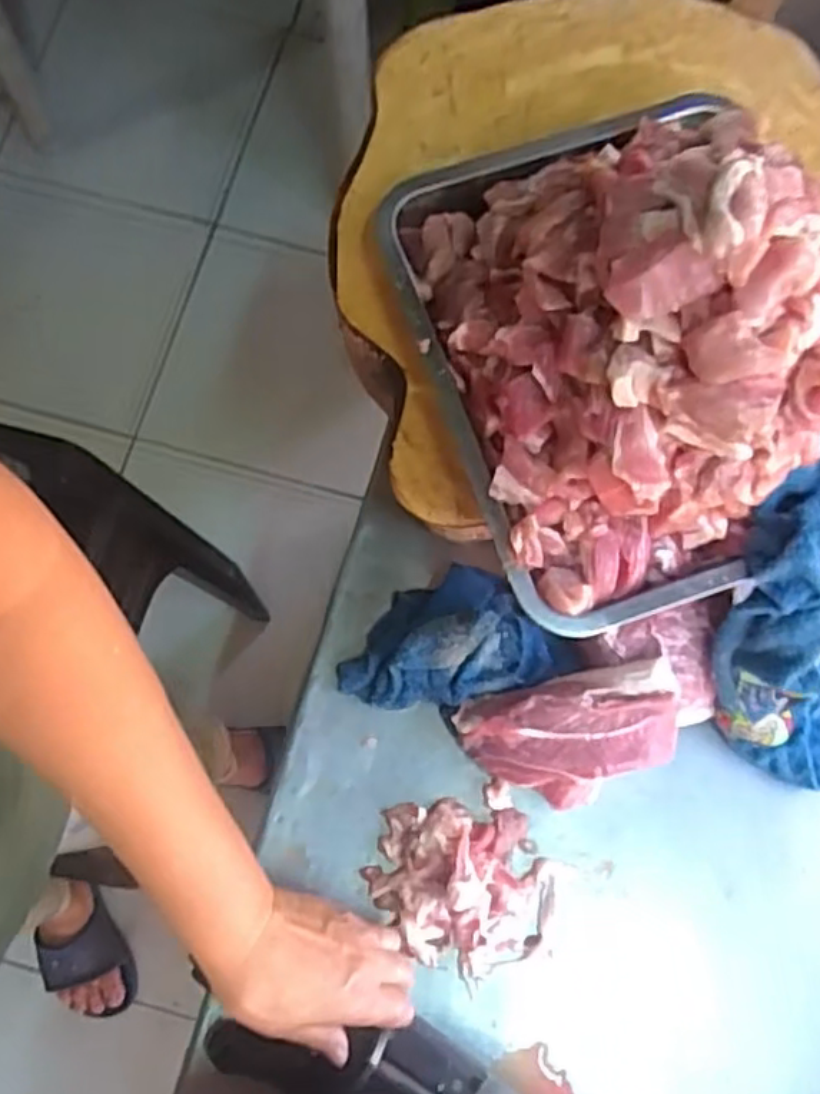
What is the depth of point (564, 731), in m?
0.556
